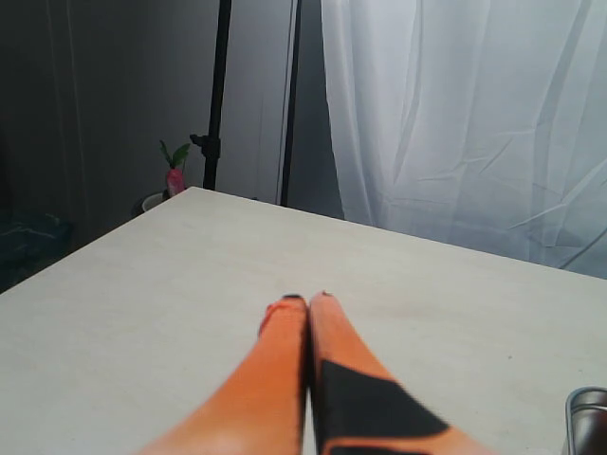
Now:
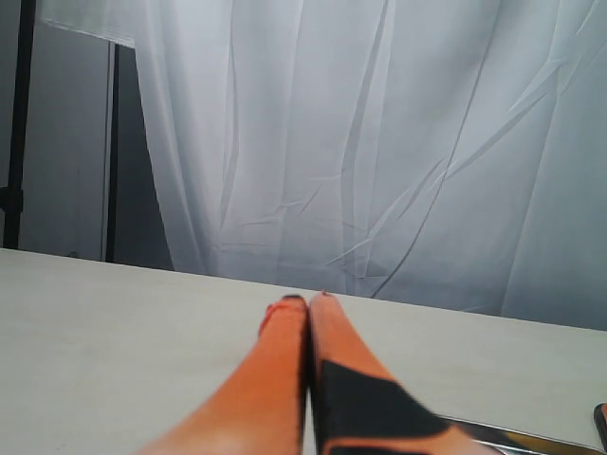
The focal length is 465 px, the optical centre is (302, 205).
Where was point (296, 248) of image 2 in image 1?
[474, 208]
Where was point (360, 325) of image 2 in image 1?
[551, 297]
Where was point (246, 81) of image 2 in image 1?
[433, 26]
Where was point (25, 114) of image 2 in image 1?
[224, 68]
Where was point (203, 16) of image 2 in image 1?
out of view
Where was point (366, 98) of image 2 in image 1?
[578, 39]
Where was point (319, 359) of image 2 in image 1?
on the gripper
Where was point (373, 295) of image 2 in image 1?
[562, 266]
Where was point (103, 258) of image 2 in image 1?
[278, 204]
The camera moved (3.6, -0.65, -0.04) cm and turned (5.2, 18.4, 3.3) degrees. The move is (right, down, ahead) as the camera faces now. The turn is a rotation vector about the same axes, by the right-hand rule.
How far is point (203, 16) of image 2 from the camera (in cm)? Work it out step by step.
In image 1: out of view, so can't triangulate
Depth ≈ 71.1 cm
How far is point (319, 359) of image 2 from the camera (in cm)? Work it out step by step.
In image 1: it moves with the camera, so can't triangulate
Depth ≈ 8.8 cm
